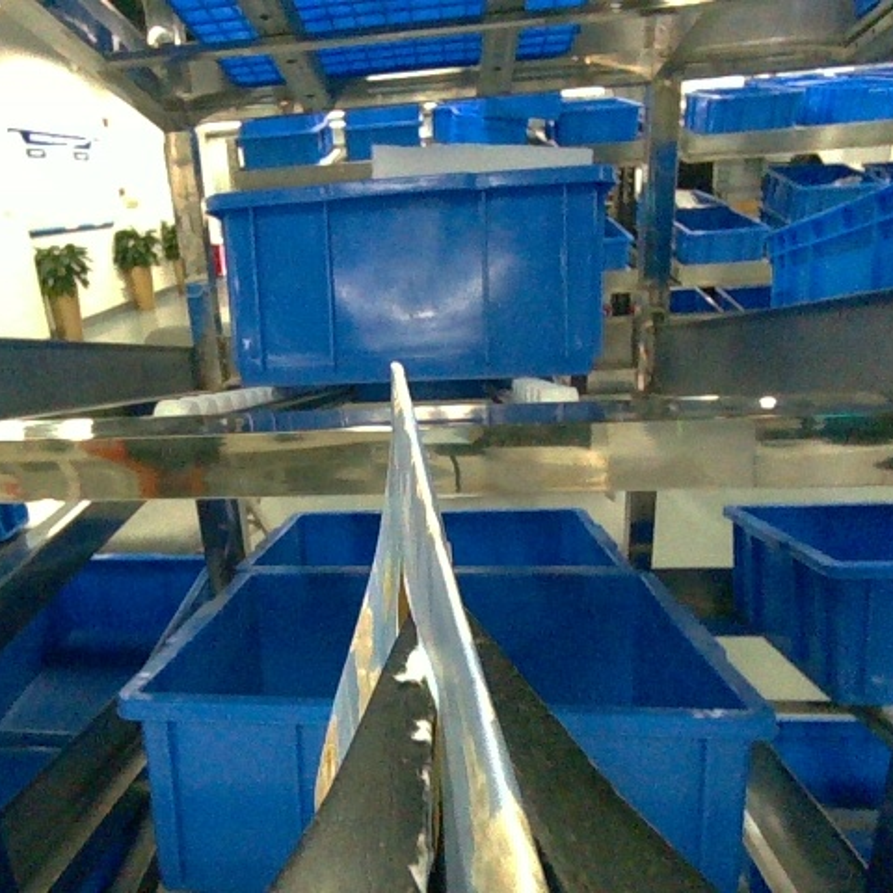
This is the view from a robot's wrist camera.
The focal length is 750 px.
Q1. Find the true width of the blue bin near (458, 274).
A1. 16.9 centimeters, roughly.

